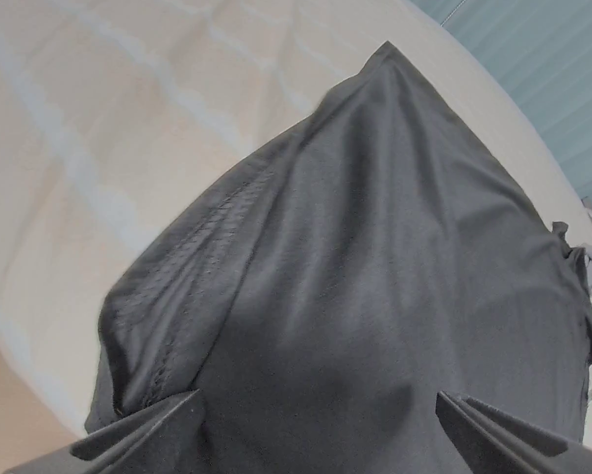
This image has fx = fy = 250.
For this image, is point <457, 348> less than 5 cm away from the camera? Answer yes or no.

No.

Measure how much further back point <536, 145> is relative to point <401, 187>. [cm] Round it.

44

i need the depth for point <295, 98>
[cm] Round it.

17

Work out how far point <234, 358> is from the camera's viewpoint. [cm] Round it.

9

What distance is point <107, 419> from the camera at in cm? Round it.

7

